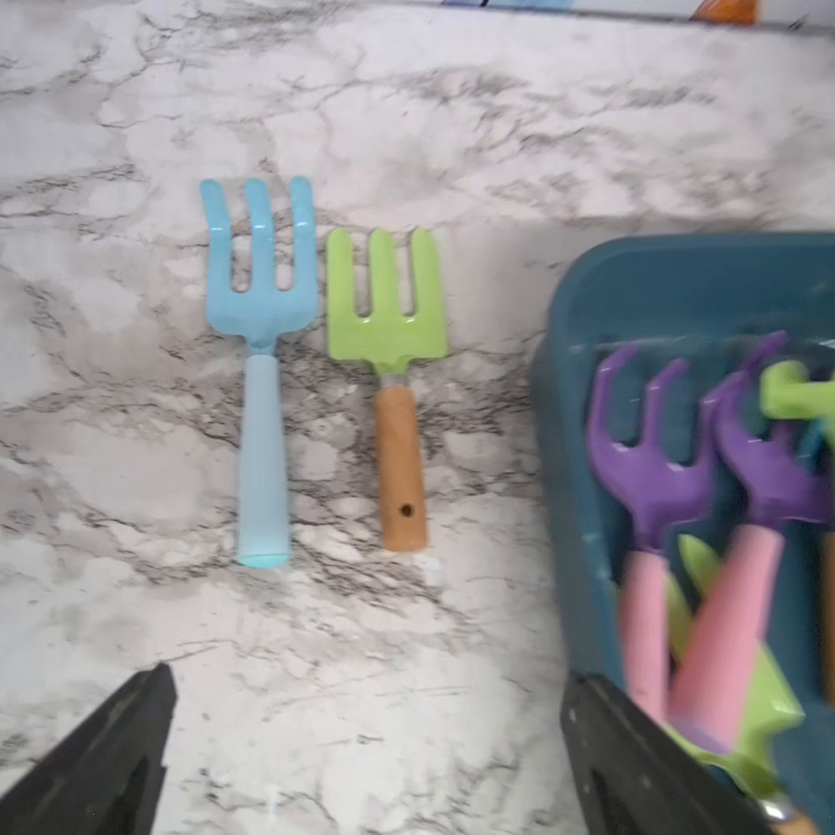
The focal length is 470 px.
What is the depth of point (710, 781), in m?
0.062
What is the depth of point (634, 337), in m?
0.269
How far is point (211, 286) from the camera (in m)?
0.271
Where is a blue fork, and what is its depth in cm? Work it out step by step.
Position in the image: (254, 314)
Opposite edges: (256, 179), (275, 566)
Size in pixels = √((275 - 256)² + (566 - 179)²) = 387 px
Physical size ≈ 20.8 cm
Distance from the camera = focal length × physical size / size in pixels = 470 × 20.8 / 387 = 25.3 cm
